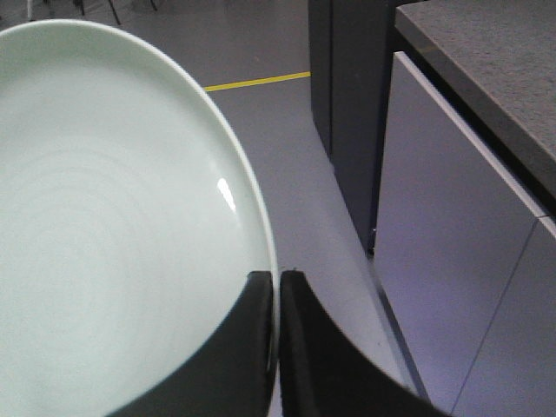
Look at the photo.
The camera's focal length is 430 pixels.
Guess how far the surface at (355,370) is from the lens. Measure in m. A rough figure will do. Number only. 0.07
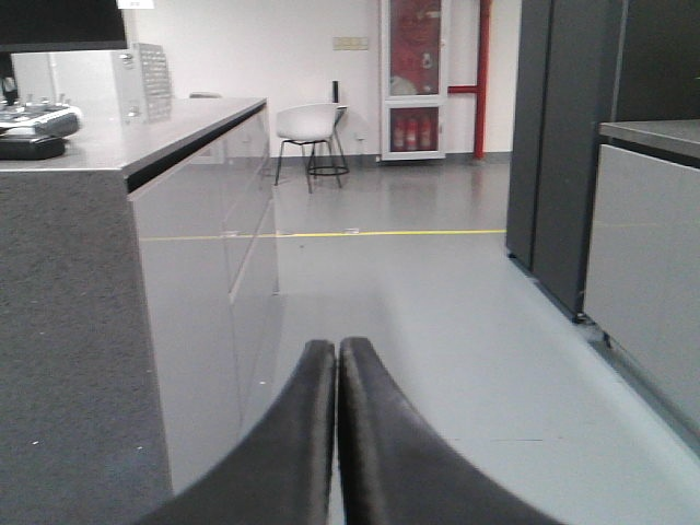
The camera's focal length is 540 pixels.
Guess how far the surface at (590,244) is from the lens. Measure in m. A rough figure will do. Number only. 2.13
